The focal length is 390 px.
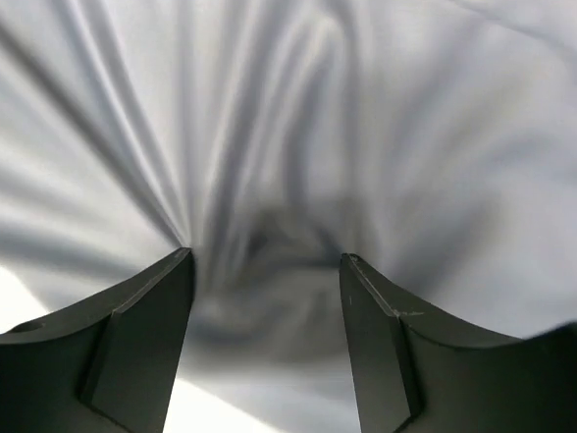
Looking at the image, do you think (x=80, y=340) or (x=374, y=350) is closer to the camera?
(x=80, y=340)

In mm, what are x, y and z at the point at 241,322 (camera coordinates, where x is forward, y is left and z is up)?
(212, 26, -58)

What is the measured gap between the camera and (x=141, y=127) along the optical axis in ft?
0.477

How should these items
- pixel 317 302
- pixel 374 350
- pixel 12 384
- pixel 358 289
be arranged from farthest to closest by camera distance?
pixel 317 302 → pixel 358 289 → pixel 374 350 → pixel 12 384

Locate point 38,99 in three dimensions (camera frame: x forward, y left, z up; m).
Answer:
(0.144, 0.095, 0.045)

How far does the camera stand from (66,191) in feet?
0.474

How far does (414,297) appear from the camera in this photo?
0.323ft

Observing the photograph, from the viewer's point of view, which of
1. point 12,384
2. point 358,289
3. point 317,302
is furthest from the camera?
point 317,302

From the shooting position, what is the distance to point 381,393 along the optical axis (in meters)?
0.088

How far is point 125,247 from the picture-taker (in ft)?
0.494

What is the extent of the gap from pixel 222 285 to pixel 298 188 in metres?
0.086

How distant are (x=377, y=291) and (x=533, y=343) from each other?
62 mm

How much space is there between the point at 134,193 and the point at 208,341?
10.0 cm

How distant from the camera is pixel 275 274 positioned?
21.4 centimetres

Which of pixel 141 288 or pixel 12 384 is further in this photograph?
pixel 141 288

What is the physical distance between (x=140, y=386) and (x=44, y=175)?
3.75 inches

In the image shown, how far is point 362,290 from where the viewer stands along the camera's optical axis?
0.108 metres

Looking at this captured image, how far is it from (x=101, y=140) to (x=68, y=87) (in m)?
0.023

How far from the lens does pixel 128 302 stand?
90 mm

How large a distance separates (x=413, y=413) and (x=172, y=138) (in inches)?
4.83

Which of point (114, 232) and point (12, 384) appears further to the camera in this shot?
point (114, 232)

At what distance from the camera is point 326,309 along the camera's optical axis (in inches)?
8.38

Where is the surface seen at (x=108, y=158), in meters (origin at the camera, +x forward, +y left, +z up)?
(0.146, 0.069, 0.022)
